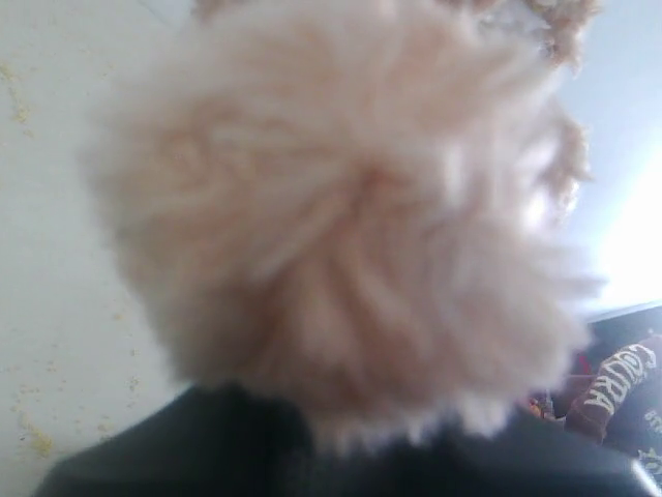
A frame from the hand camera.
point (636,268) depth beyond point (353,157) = 1425 mm
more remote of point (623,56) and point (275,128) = point (623,56)
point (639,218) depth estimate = 1194 mm
